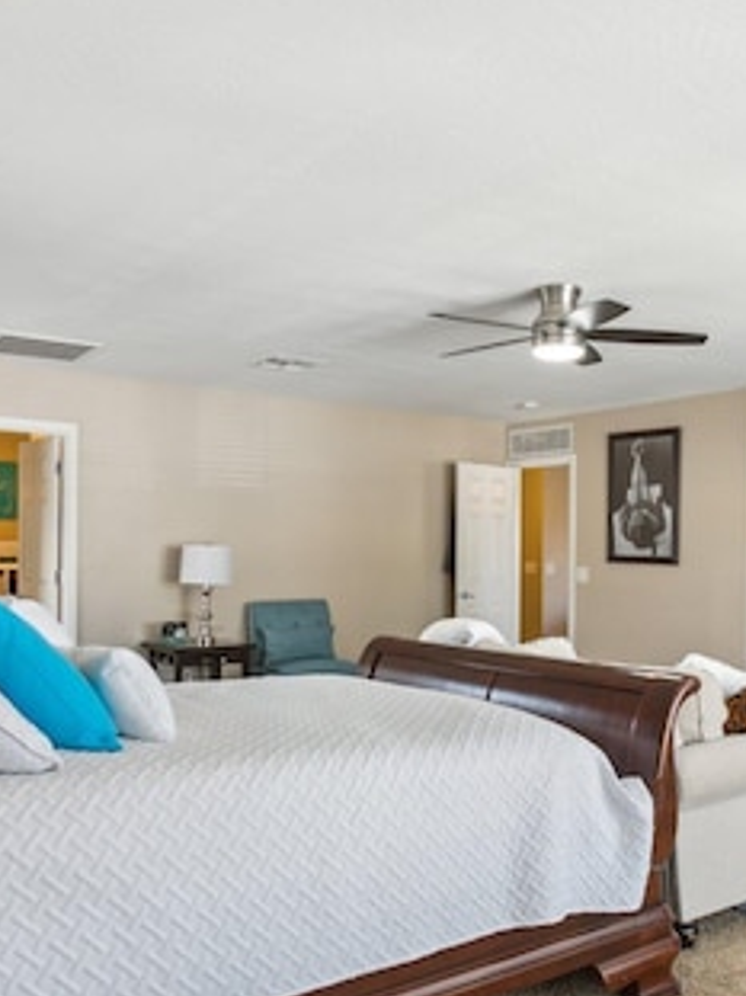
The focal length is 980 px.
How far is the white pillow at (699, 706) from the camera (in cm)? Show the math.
Endpoints: (700, 667), (702, 742)
Physical size ≈ 23.0 cm
Apparent size = √((702 − 700)² + (742 − 667)²) = 75 px
Depth = focal length × physical size ÷ apparent size = 980 × 23.0 ÷ 75 = 300.5 cm
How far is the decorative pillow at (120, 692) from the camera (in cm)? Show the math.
Endpoints: (103, 646), (163, 742)
Physical size ≈ 26.1 cm
Apparent size = √((163 − 103)² + (742 − 646)²) = 113 px
Depth = focal length × physical size ÷ apparent size = 980 × 26.1 ÷ 113 = 226.4 cm
